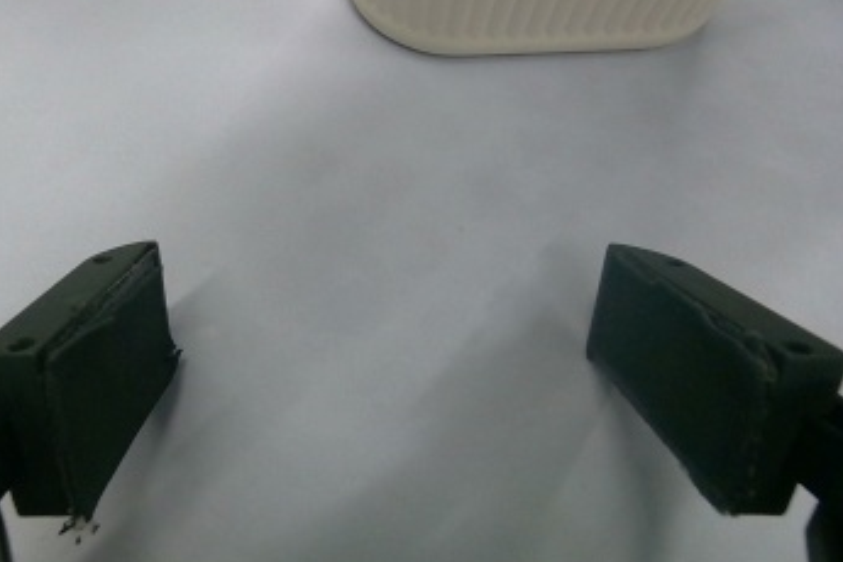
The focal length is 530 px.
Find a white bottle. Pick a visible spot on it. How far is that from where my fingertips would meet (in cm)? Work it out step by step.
Where the fingertips would meet: at (370, 258), depth ≈ 10.8 cm
White bottle: at (448, 20), depth ≈ 13.4 cm
Forward = object depth − fingertip depth = 13.4 − 10.8 = 2.6 cm
Right of the fingertips ≈ 2.1 cm
Down from the fingertips ≈ -6.2 cm
Distance = √(forward² + right² + down²) = √(2.6² + 2.1² + (-6.2)²) = 7.0 cm
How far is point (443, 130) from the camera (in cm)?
12.7
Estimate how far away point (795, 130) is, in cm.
12.8
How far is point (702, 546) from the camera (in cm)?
9.0
